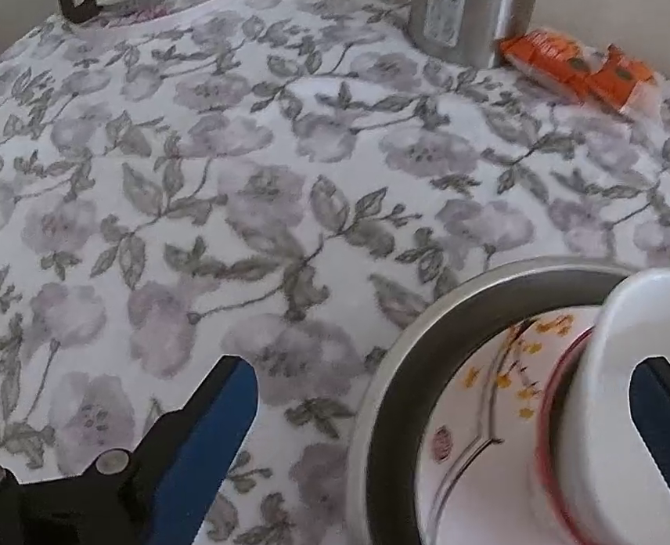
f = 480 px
(1) From the camera, how far is the spot at pixel (617, 268) in millimetres? Return JSON.
Solution: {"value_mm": 226}
(2) camera to the spot at pixel (205, 209) distance pls
Answer in millimetres. Return JSON.
Solution: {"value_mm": 331}
(3) Assess if the spot at pixel (363, 219) is at a larger distance from the camera than the flowered plate @ (506, 442). Return JSON.
Solution: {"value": true}
(4) Find the distance between the spot at pixel (445, 77) and the camera. Answer in millimetres. Return JSON.
Solution: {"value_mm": 415}
(5) What is the distance between the camera and the spot at pixel (117, 45) in millimetres? Return JSON.
Solution: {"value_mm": 470}
